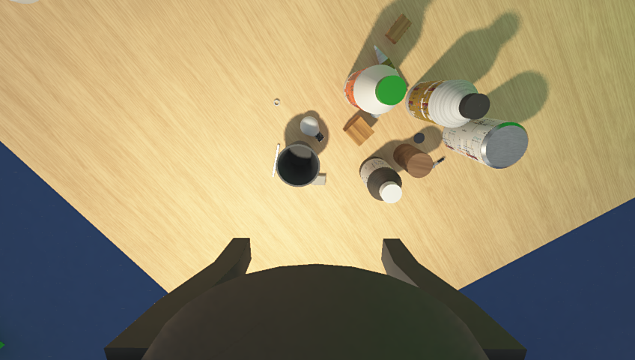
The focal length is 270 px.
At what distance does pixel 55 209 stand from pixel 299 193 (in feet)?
4.354

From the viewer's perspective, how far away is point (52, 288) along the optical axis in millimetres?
1328

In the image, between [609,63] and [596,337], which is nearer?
[609,63]

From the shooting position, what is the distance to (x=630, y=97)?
0.472m

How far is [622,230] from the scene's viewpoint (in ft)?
4.321

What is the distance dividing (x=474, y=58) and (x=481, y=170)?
0.201m

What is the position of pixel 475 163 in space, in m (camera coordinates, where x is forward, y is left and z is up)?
(0.503, -0.297, 0.030)

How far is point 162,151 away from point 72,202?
20.9 centimetres

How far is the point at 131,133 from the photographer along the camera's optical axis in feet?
1.529

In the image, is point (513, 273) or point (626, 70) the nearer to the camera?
point (626, 70)

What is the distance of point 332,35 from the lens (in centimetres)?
42.6

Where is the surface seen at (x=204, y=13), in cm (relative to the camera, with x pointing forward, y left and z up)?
(41.0, 17.4, 25.6)

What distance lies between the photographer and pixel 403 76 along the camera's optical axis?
0.449 metres

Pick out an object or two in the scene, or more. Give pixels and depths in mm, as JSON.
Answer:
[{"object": "block", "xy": [320, 180], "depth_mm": 494}, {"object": "bulb", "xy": [311, 127], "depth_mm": 442}, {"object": "bottle", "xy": [446, 102], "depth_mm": 342}, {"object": "cylinder", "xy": [412, 160], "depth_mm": 419}, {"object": "cube", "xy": [358, 130], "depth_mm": 441}, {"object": "cup", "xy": [298, 164], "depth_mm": 489}]

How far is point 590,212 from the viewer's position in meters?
0.545

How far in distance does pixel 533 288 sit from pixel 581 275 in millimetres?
249

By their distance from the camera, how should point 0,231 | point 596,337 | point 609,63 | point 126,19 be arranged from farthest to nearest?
point 596,337
point 0,231
point 609,63
point 126,19

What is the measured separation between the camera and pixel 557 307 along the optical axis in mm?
1467
